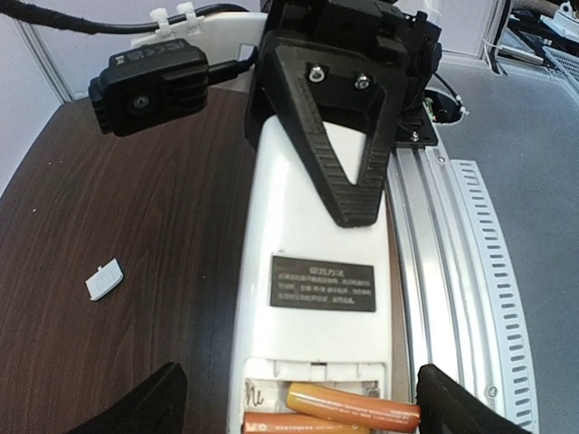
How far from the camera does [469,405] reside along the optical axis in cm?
6.2

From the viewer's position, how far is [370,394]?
0.091 meters

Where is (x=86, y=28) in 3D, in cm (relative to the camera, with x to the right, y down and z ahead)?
(-8.6, -8.0, 8.5)

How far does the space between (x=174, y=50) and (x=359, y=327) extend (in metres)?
0.133

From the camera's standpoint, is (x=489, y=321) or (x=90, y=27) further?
(x=489, y=321)

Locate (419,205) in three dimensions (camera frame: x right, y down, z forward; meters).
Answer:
(0.137, -0.023, 0.325)

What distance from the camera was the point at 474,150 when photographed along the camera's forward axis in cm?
36.4

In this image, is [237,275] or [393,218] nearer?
[237,275]

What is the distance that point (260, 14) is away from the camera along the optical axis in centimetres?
12.4

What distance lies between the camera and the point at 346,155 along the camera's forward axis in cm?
11.8

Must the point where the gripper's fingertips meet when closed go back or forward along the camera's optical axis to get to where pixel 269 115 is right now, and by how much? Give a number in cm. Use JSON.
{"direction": "forward", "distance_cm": 4.5}

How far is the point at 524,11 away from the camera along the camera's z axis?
2.421 feet

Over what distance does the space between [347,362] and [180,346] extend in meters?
0.223

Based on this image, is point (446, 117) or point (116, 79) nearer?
point (116, 79)

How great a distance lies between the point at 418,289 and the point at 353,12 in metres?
0.246

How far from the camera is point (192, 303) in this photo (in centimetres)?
28.3

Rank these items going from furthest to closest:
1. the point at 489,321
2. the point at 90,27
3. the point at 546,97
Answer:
the point at 546,97 > the point at 489,321 > the point at 90,27

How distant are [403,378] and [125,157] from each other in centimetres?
46.2

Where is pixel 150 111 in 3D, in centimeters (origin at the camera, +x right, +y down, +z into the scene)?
(-6.7, -5.2, 12.1)

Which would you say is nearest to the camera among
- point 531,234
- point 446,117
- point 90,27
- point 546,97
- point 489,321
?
point 90,27

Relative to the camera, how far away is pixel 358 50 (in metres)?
0.121

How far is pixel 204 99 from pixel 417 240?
0.251 metres

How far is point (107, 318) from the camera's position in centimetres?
27.6

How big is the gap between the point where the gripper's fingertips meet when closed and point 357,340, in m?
0.024

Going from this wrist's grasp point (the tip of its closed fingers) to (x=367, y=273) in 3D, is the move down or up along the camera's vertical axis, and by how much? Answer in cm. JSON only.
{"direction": "up", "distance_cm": 3.6}

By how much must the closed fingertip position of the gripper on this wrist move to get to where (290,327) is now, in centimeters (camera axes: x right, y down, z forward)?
(-0.3, -2.2, -0.2)

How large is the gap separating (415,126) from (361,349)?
0.361 metres
